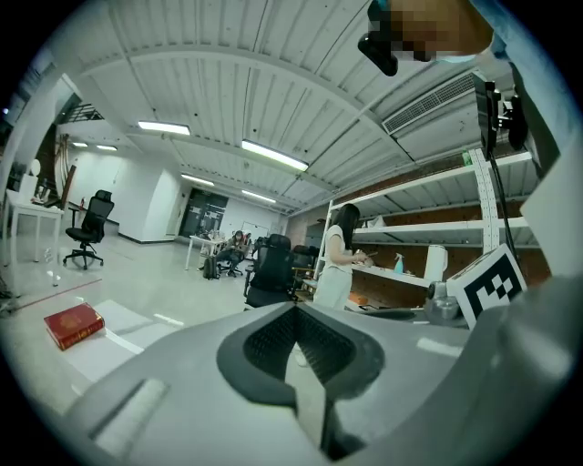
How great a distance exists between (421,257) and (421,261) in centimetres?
5.2

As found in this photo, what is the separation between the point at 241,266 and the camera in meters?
4.481

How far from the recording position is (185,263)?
2.772 metres

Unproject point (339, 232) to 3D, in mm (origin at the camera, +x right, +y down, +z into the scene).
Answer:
(356, -19, 1062)

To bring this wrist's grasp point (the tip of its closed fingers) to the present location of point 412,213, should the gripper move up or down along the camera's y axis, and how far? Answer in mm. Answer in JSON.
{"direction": "up", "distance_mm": 326}

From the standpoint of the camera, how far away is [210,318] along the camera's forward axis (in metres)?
1.309

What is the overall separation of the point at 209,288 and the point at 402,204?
3096mm

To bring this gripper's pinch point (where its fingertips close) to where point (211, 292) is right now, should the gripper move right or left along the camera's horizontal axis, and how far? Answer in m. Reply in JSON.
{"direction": "left", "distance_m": 1.343}

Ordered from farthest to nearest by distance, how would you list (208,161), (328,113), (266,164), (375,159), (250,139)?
(208,161) > (266,164) > (250,139) > (375,159) > (328,113)

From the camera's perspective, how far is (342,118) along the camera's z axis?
1457mm

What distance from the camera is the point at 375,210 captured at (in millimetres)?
1781

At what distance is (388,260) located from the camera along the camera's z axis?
64.08 inches

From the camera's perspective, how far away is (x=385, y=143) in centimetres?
158.7

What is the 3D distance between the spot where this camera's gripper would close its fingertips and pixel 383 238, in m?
1.732

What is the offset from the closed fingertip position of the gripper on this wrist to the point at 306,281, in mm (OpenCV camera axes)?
(145, 544, 1586)

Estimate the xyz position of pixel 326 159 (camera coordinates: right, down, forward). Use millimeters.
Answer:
(616, -1452, 2418)

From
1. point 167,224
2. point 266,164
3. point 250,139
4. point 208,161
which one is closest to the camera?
point 250,139

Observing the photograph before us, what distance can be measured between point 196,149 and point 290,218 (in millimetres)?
3794

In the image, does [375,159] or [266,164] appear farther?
[266,164]

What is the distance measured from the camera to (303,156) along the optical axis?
245.5 centimetres

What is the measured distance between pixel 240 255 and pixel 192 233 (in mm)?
2696

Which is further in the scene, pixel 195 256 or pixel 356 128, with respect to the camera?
pixel 195 256

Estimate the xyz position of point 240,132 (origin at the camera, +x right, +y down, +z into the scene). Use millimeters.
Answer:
(-978, -1879, 2079)

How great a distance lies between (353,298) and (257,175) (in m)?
3.797

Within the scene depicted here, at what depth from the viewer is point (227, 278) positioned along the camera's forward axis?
2.782 meters

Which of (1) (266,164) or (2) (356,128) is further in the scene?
(1) (266,164)

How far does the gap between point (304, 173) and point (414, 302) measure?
3.106 m
